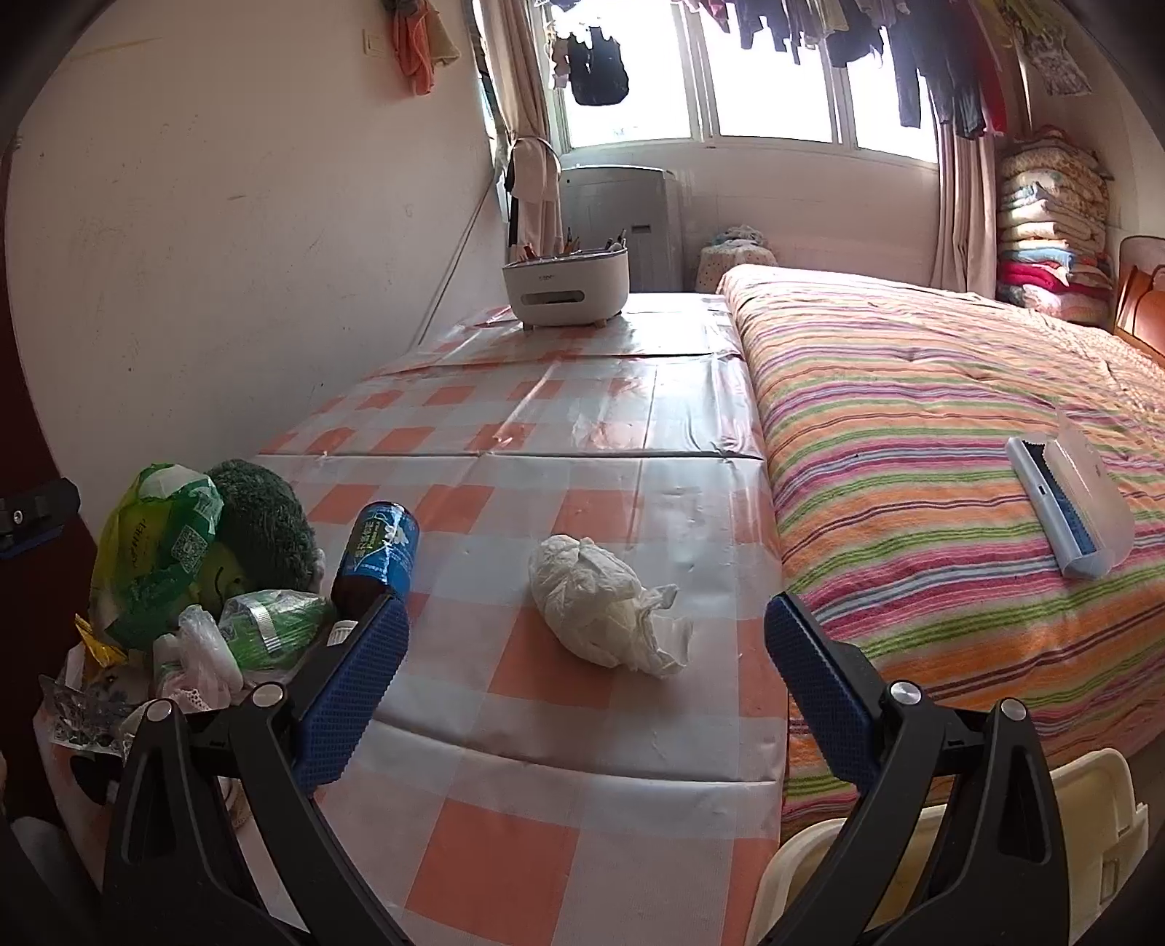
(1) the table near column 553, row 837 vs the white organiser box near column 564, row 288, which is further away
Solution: The white organiser box.
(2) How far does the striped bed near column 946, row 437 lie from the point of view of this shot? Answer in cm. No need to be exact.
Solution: 30 cm.
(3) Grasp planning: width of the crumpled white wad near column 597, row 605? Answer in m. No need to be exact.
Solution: 0.05 m.
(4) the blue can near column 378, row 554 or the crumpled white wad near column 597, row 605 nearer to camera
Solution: The crumpled white wad.
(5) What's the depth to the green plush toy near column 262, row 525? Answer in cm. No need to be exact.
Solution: 21 cm.
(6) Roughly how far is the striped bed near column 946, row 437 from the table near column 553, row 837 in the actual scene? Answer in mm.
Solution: 411 mm.
